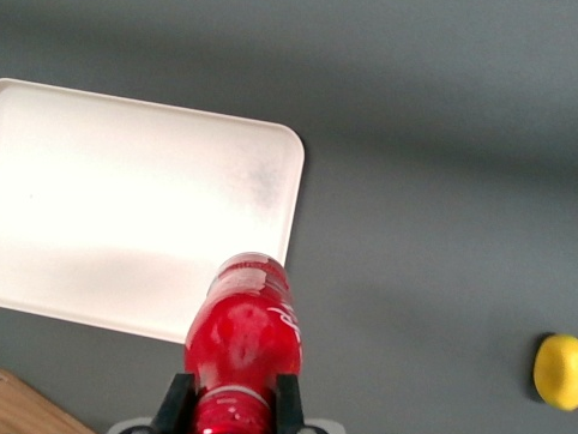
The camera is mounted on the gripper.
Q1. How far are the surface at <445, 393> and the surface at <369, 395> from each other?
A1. 8.8 cm

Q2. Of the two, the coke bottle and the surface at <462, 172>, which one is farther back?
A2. the surface at <462, 172>

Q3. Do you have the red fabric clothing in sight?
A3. nope

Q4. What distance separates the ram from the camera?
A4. can't see any ram

